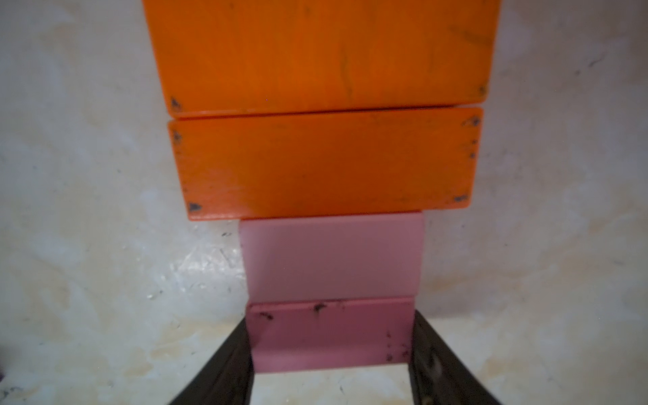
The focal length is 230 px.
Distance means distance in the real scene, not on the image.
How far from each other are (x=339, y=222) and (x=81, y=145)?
93 mm

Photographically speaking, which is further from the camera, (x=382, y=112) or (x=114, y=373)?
(x=114, y=373)

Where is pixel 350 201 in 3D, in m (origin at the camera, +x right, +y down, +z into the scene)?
(0.008, 0.000, 0.071)

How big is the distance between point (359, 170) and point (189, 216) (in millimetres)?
55

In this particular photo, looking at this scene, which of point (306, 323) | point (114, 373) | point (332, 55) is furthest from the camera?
point (114, 373)

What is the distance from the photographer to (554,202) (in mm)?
90

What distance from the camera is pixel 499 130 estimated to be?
0.082 meters

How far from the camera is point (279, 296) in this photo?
0.080 metres

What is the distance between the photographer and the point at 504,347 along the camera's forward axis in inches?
4.31

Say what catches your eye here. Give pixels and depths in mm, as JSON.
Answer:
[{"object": "pink block", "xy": [330, 336], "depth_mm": 83}]

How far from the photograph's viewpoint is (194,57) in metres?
0.062

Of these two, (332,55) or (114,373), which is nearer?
(332,55)

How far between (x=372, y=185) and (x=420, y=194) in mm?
15

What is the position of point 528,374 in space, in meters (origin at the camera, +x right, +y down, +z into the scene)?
(0.104, 0.082, 0.115)

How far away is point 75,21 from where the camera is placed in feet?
0.227

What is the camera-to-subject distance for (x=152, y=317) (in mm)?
98

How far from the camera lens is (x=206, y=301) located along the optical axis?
0.097 metres

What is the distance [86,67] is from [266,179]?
6.7cm
